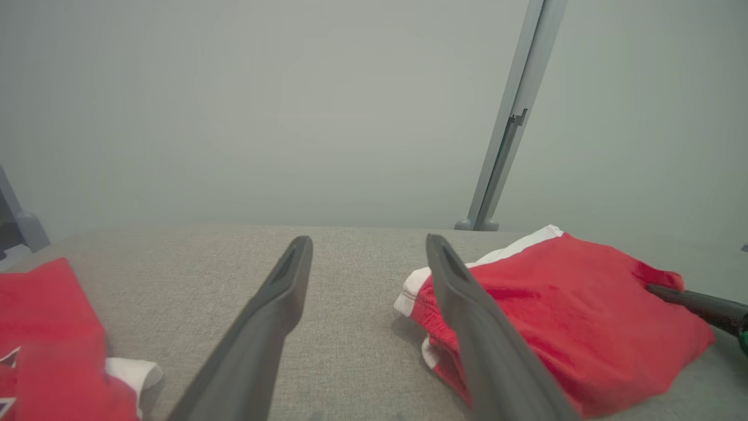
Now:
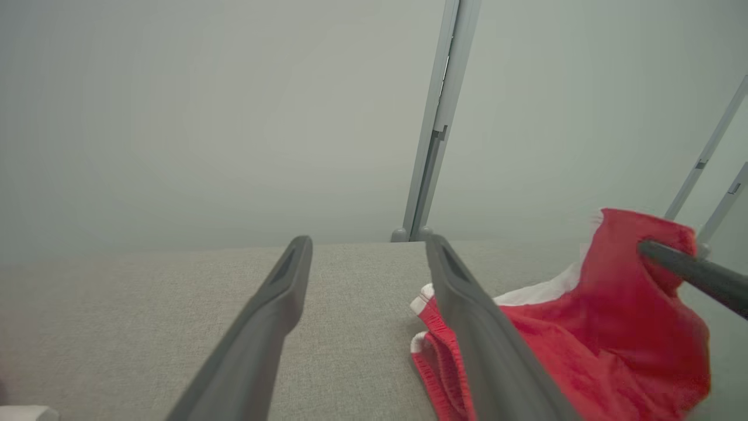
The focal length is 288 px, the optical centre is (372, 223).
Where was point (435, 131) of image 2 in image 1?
[512, 116]
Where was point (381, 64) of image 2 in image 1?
[461, 40]
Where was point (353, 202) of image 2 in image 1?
[419, 188]
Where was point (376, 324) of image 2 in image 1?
hidden
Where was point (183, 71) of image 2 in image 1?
[264, 49]
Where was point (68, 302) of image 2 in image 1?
[163, 263]
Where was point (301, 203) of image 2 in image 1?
[367, 187]
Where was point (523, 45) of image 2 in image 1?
[622, 20]
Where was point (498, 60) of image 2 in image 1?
[591, 36]
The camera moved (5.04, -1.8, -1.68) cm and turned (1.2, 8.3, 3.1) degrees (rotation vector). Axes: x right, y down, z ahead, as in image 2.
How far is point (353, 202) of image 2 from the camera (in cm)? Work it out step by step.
Same point in image 1: (419, 188)
Lens distortion: small
Corrected for the turn = (419, 188) rotated by (-1.2, -8.3, -3.1) degrees = (375, 193)
Disparity in x = 375 − 353 = 22 px
Pixels from centre = 375 − 372 = 3 px
Depth = (focal length × move right − pixels from centre × move ahead) / disparity = (288 × 5.04 − 3 × (-1.68)) / 22 = (1451.52 − (-5.04)) / 22 = 1456.56 / 22 = 66.2 cm
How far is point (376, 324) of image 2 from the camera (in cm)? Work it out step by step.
Same point in image 1: hidden, so can't triangulate
Depth ≈ 26.6 cm
